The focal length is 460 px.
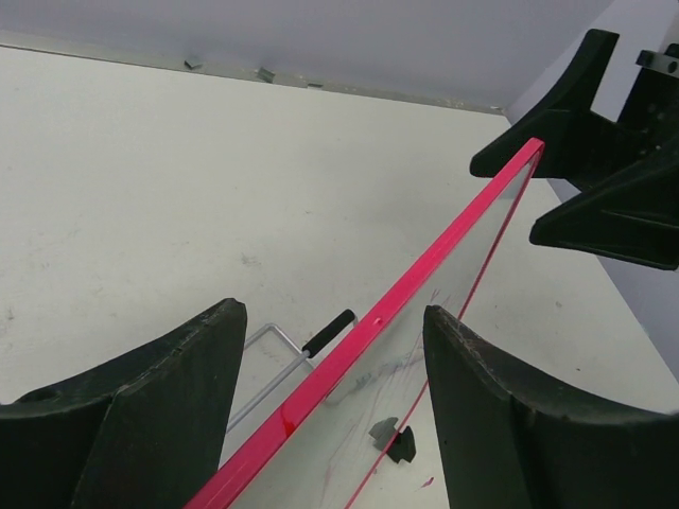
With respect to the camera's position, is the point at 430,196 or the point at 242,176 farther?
the point at 430,196

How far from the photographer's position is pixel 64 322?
34.4cm

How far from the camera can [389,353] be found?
0.462 ft

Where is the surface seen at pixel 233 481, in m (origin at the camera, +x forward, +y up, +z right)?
(0.087, -0.043, -0.020)

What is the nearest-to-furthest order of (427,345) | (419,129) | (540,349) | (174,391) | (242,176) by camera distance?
(174,391), (427,345), (242,176), (540,349), (419,129)

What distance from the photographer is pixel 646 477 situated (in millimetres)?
40

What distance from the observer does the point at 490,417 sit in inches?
2.96

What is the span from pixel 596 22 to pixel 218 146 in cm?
70.7

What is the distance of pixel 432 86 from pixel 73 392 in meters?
0.824

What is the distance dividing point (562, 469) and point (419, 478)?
0.405 m

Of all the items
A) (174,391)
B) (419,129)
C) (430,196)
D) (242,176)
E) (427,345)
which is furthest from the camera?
(419,129)

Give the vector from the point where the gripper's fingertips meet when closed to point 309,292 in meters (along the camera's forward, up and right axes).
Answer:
(0.314, -0.019, -0.028)

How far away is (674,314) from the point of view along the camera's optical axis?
721 mm

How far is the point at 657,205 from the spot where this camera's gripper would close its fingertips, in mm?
191

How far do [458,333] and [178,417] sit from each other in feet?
0.217

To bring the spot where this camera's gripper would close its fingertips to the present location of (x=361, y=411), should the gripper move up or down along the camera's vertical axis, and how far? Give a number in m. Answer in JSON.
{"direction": "down", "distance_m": 0.034}

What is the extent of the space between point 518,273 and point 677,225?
42.3cm

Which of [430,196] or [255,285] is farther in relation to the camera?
[430,196]

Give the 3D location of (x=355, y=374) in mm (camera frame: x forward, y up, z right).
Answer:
(121, -32, 4)

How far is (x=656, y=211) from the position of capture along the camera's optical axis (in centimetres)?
23.4

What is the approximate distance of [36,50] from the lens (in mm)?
484

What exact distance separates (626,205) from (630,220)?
10 mm

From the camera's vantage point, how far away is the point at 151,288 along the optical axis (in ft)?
1.279

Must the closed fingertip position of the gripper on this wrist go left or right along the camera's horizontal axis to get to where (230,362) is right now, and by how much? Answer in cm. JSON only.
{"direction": "left", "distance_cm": 2.9}

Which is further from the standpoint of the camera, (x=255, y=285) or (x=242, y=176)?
(x=242, y=176)

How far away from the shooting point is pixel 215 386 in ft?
0.393

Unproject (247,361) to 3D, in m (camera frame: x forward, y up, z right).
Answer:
(0.395, -0.092, -0.079)
